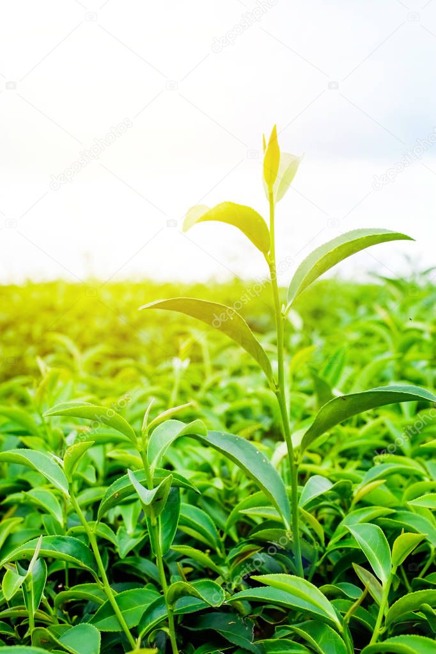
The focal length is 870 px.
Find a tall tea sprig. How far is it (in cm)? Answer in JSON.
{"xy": [280, 335], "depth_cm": 36.0}
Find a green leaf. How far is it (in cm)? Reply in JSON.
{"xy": [219, 322], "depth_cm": 36.0}
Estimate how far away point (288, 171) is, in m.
0.37
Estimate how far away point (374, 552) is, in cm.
36.4
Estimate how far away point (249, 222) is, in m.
0.36
